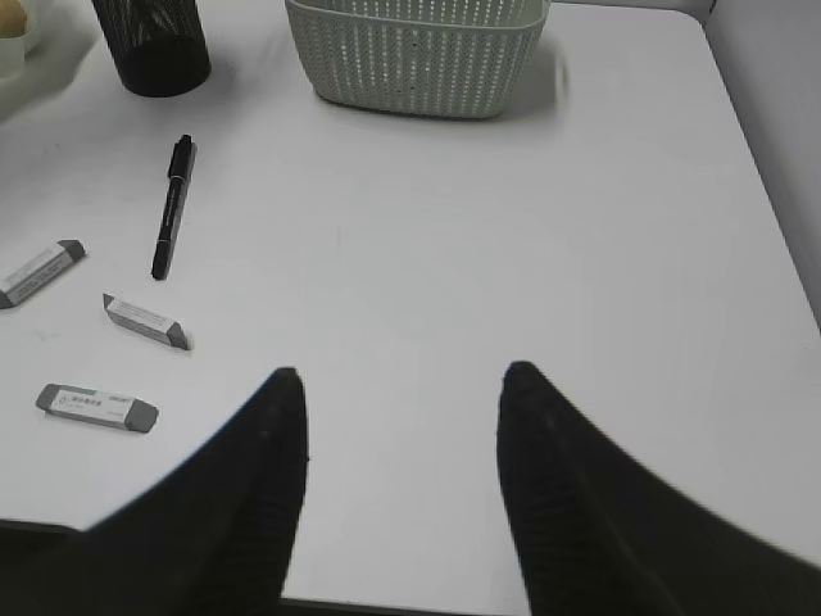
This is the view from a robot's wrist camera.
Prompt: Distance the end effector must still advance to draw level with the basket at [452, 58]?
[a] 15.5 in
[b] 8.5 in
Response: [a]

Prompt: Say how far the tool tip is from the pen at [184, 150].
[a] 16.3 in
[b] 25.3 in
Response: [a]

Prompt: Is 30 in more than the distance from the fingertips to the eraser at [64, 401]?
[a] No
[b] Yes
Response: [b]

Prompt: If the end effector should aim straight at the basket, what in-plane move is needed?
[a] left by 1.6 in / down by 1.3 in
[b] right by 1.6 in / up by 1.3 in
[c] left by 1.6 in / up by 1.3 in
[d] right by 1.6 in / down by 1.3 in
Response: [b]

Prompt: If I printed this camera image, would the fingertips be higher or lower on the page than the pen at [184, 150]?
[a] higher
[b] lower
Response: [b]

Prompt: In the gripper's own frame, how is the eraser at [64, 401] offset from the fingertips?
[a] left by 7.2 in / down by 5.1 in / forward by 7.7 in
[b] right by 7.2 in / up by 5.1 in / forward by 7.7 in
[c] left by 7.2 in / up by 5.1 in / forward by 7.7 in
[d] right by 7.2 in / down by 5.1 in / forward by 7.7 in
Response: [a]

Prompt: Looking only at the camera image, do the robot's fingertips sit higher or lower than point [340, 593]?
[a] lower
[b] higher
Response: [b]

